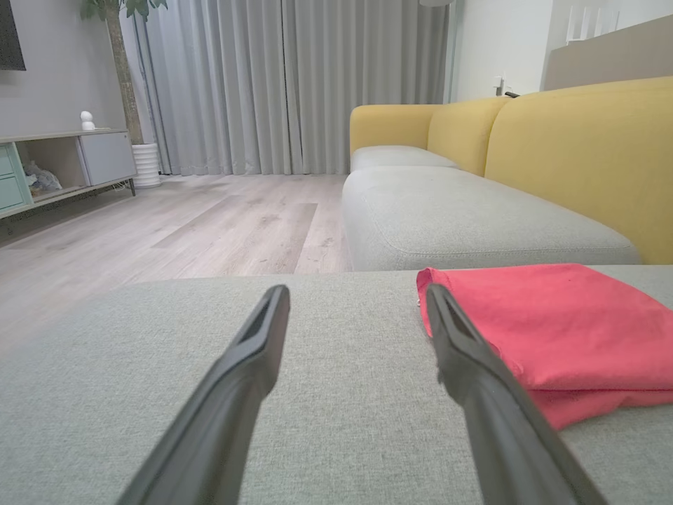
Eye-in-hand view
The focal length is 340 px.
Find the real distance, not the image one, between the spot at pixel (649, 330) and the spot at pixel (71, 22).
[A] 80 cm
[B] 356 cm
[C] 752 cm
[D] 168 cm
B
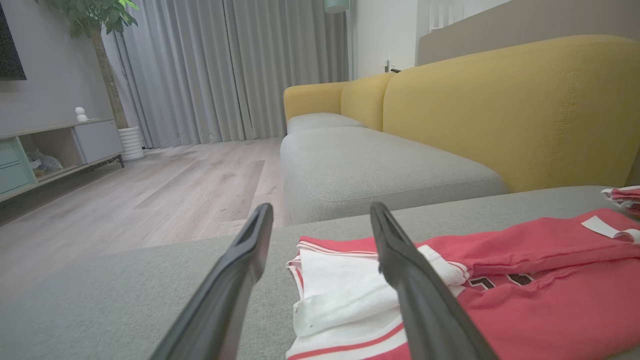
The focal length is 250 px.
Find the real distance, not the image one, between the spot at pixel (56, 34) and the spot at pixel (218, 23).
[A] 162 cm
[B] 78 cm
A
